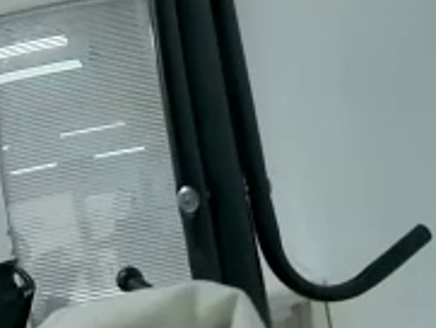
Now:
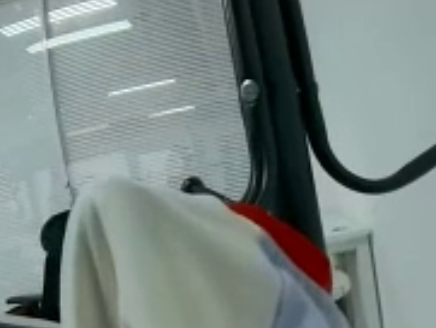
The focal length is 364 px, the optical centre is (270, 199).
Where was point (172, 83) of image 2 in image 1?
[120, 125]
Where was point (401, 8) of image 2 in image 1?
[354, 62]
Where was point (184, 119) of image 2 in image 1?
[131, 160]
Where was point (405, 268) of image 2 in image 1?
[361, 322]
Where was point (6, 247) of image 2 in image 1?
out of view
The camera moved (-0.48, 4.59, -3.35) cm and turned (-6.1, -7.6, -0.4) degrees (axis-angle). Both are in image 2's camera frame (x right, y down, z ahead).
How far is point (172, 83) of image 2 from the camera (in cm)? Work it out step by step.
Match in image 1: (120, 125)
Lens distortion: too large to triangulate
Depth by eye: about 185.9 cm
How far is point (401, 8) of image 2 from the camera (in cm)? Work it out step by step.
Match in image 1: (354, 62)
Lens distortion: too large to triangulate
Depth by eye: about 76.3 cm
